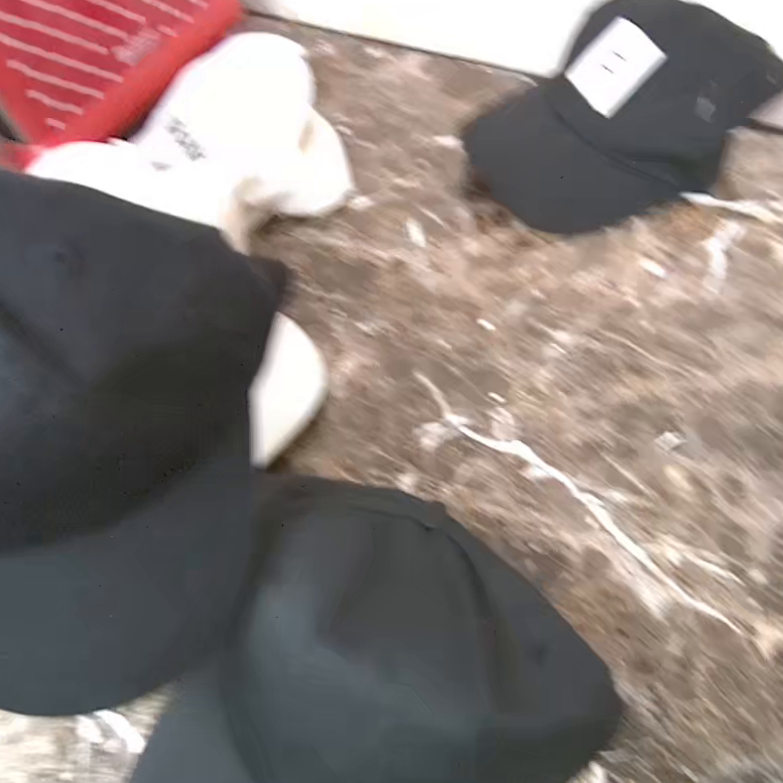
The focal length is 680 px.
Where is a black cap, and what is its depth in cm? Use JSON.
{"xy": [611, 139], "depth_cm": 47.2}
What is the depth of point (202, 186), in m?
0.425
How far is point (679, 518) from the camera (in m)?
0.363
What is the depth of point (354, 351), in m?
0.464
